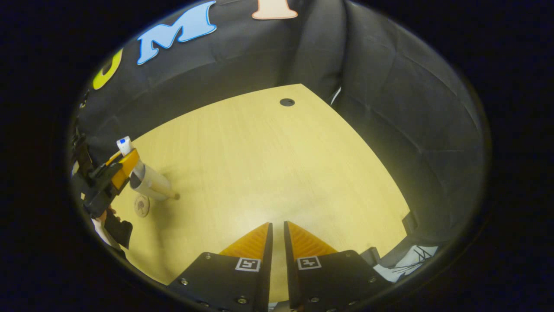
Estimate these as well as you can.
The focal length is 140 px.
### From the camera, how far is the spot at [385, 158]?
45.1 cm

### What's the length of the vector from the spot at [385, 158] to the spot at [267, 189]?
50.1 cm

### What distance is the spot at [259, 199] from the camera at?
28.3 cm

